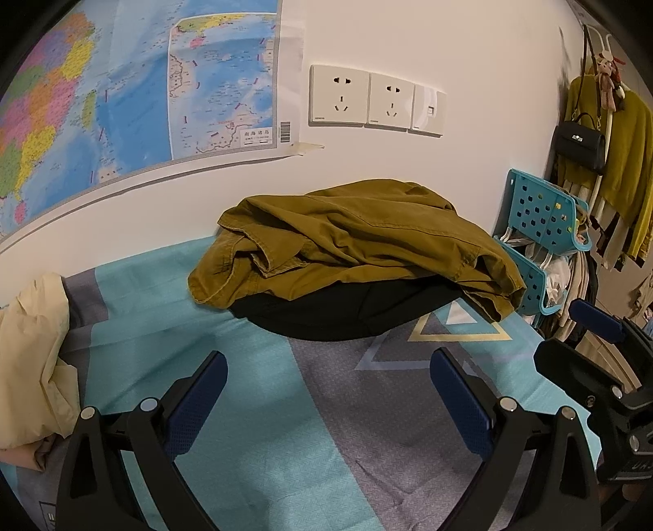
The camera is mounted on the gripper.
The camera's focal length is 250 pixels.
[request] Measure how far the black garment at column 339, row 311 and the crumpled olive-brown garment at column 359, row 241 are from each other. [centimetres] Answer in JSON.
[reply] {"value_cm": 8.0}
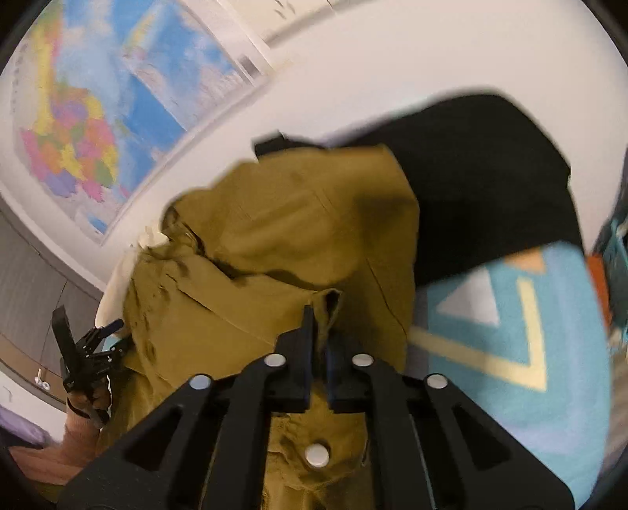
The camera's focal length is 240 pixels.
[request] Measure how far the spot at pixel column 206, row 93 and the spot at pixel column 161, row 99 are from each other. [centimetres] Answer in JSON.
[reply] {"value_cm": 8.7}
